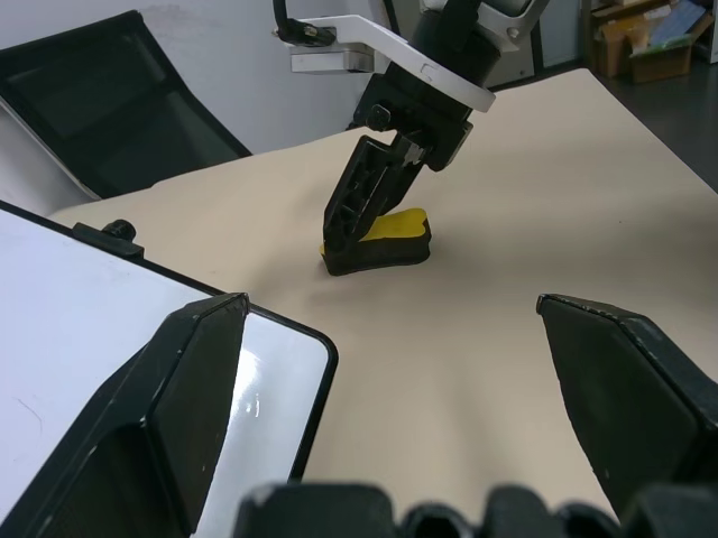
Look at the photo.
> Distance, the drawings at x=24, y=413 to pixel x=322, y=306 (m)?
~0.18 metres
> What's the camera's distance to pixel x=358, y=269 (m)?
Roughly 0.31 metres from the viewpoint.
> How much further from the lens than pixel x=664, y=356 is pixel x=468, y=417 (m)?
0.13 metres.
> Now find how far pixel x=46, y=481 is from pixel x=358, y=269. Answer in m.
Best guess: 0.26 metres.
